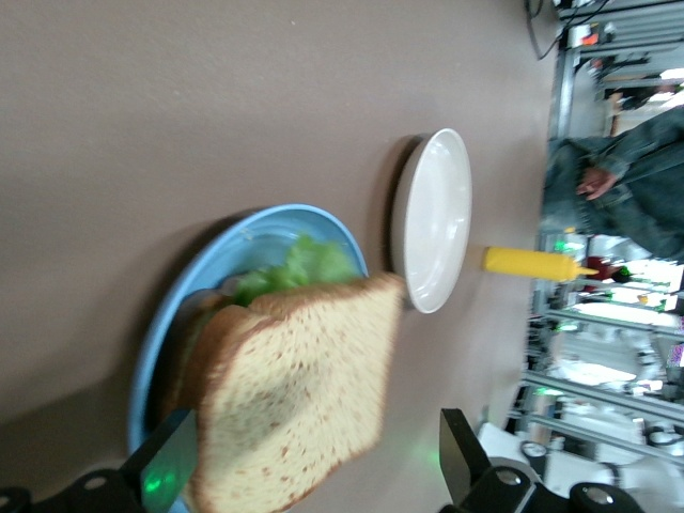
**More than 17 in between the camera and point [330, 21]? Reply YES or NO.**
NO

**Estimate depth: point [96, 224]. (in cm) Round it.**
Close to 17 cm.

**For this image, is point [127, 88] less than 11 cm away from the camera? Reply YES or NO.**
NO

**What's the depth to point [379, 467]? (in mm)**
It's 464 mm away.

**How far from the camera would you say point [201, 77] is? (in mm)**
It's 206 mm away.

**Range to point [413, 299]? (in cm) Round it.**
Somewhere near 43 cm.

